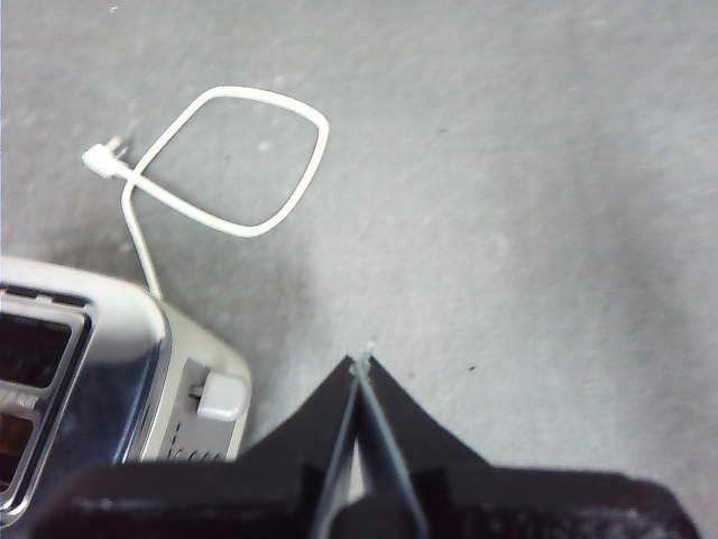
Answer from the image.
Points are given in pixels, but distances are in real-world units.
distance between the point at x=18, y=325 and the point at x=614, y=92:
56.3 centimetres.
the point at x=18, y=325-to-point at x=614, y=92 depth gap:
24.4 centimetres.
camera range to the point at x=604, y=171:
50.0 centimetres.
